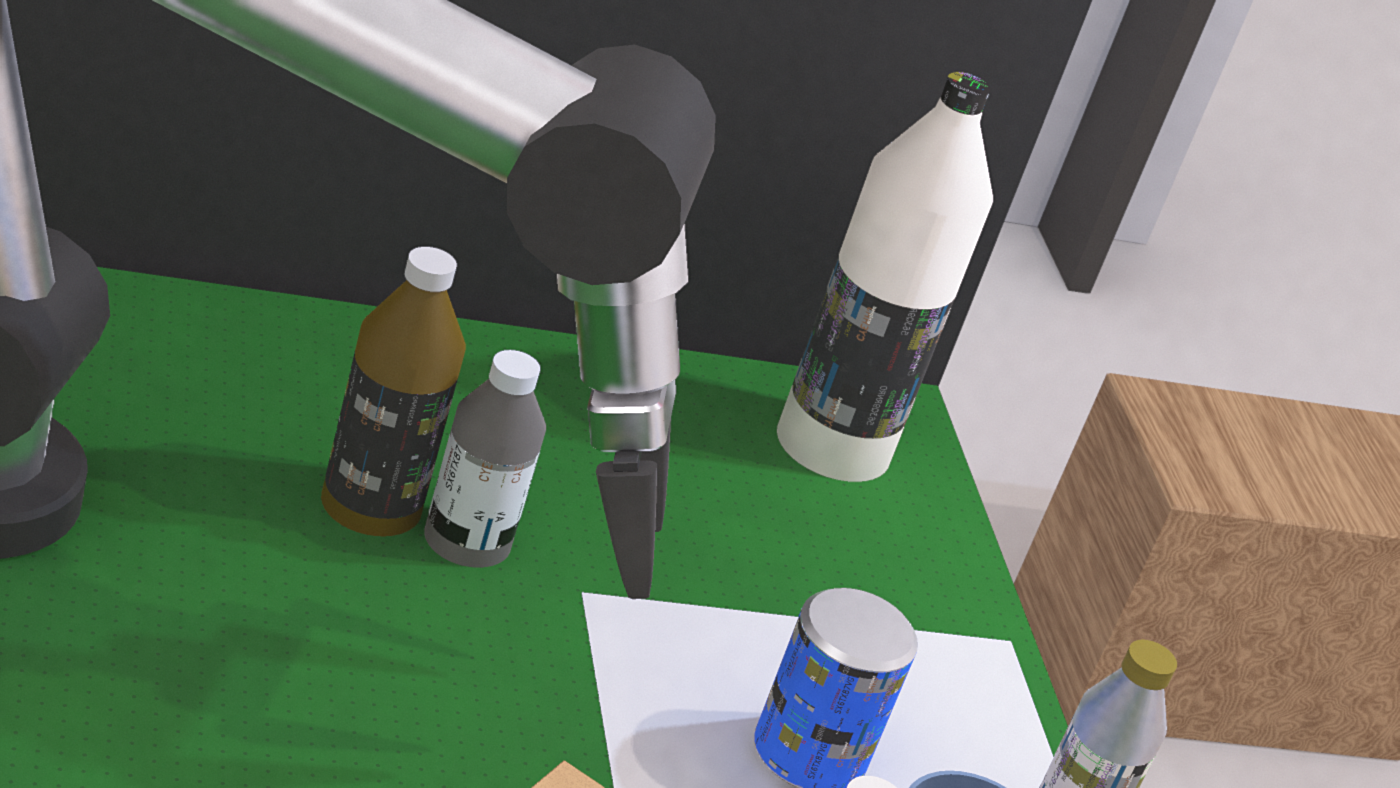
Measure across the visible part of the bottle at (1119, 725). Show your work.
Actual size ~ 5.3 cm
Opposite edges: (1078, 705), (1160, 745)
Size in pixels = sqrt((1160 - 1078)**2 + (745 - 705)**2) = 91 px
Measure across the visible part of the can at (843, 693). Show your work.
Actual size ~ 7.2 cm
Opposite edges: (779, 668), (890, 712)
Size in pixels = sqrt((890 - 779)**2 + (712 - 668)**2) = 119 px
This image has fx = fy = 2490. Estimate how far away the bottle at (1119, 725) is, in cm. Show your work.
Depth = focal length * actual size / size in pixels = 2490 * 5.3 / 91 = 145.0 cm
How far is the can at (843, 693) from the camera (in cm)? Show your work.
Depth = focal length * actual size / size in pixels = 2490 * 7.2 / 119 = 150.7 cm
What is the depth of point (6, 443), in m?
1.453
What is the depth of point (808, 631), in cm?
148.5
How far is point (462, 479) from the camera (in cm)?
158.7
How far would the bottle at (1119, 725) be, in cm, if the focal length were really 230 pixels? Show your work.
Depth = focal length * actual size / size in pixels = 230 * 5.3 / 91 = 13.4 cm
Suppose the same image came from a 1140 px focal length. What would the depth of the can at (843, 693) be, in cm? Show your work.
Depth = focal length * actual size / size in pixels = 1140 * 7.2 / 119 = 69.0 cm
